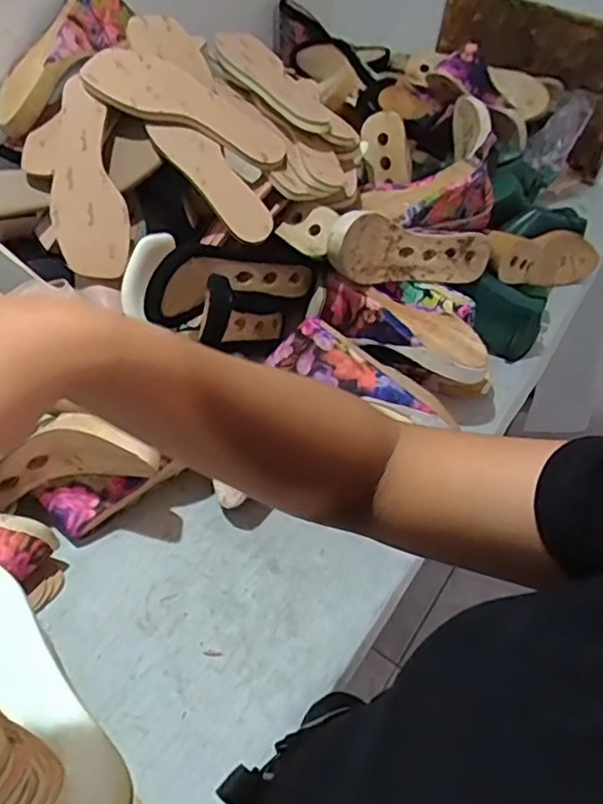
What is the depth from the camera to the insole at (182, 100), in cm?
74.0
